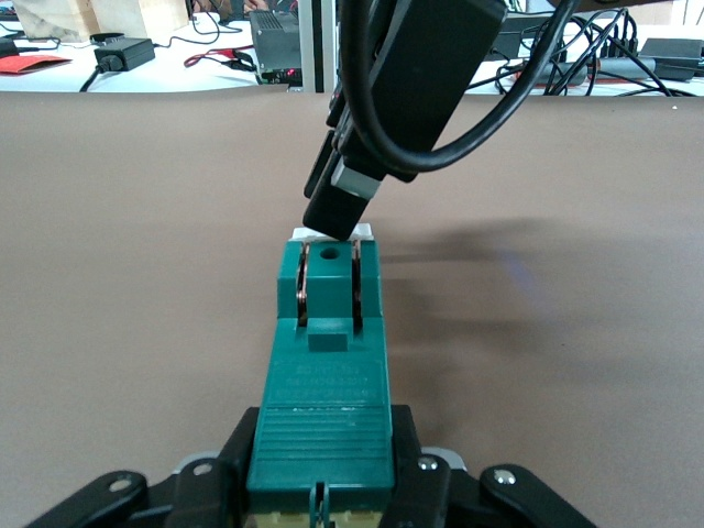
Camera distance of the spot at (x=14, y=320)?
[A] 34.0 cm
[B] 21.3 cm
[B] 21.3 cm
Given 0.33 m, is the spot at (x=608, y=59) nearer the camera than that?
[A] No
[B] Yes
[A] No
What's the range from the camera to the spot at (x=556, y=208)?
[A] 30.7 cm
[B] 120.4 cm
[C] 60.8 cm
[A] 30.7 cm
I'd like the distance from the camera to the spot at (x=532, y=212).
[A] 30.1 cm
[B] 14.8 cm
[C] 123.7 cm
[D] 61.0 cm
[A] 30.1 cm
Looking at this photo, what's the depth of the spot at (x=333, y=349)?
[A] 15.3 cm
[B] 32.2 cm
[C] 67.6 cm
[A] 15.3 cm
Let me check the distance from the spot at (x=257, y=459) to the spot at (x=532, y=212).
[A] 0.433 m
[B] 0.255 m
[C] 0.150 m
[B] 0.255 m
